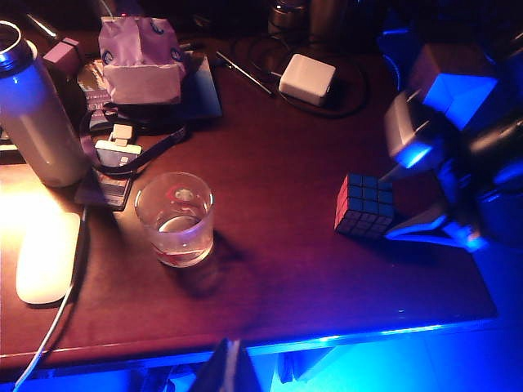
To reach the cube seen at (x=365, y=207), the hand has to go right.
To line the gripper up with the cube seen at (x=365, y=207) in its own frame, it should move 12.3 cm to the right and 14.8 cm down.
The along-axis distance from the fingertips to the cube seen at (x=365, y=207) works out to 32.2 cm.
